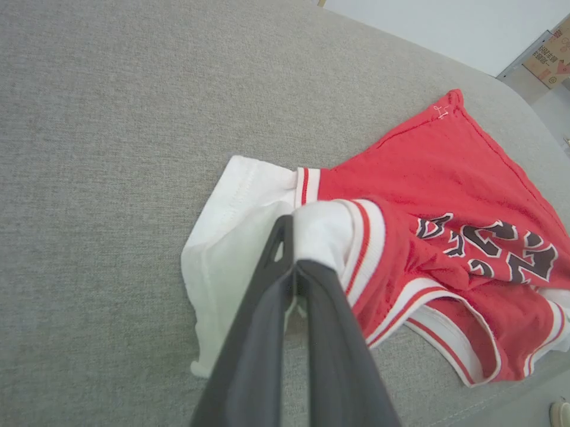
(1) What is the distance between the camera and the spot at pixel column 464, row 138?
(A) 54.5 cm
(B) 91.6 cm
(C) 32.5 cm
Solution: C
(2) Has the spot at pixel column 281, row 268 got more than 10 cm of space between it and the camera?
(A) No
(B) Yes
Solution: A
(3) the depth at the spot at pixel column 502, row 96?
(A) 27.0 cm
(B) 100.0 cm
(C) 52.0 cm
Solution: C
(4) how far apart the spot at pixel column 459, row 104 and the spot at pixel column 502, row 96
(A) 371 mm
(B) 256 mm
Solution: B
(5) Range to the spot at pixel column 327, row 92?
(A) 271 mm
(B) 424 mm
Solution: A
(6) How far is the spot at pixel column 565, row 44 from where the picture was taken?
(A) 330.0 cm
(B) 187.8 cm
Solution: B
